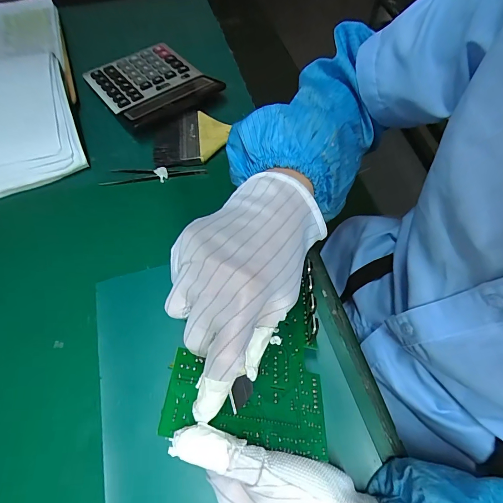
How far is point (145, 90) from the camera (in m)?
0.476
